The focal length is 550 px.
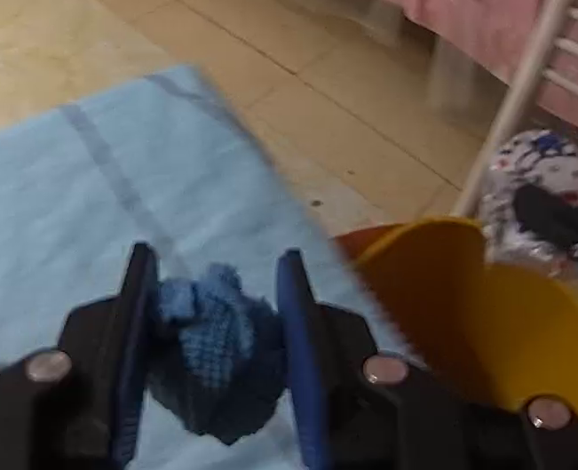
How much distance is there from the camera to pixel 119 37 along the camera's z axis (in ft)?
4.807

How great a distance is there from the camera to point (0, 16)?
1.477m

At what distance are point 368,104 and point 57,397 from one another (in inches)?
55.37

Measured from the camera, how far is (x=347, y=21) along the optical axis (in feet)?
5.211

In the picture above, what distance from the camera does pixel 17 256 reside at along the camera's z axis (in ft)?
0.831

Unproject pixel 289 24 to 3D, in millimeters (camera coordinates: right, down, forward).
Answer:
(12, -628, 1561)

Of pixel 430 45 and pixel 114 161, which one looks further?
pixel 430 45

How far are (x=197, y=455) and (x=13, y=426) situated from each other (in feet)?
0.546

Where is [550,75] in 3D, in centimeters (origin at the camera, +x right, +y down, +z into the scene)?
(27.6, -15.2, 50.5)

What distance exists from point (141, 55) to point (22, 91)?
35.2 cm

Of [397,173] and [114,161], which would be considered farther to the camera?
[397,173]

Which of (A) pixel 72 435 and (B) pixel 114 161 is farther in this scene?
(B) pixel 114 161

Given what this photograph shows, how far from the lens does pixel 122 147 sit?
296 mm

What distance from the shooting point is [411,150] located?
52.59 inches

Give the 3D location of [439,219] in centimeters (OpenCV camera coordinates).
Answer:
(12.1, -1.0, 42.9)

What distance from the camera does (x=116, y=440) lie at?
7.1 cm

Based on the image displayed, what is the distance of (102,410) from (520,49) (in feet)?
4.164

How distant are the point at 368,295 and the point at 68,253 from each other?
15.0cm

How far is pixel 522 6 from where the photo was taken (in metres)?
1.066

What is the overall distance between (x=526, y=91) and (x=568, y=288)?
230 millimetres

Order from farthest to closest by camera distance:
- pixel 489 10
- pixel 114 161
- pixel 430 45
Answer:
pixel 430 45, pixel 489 10, pixel 114 161

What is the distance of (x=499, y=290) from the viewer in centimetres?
45.5

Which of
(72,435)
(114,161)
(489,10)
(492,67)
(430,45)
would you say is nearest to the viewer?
(72,435)
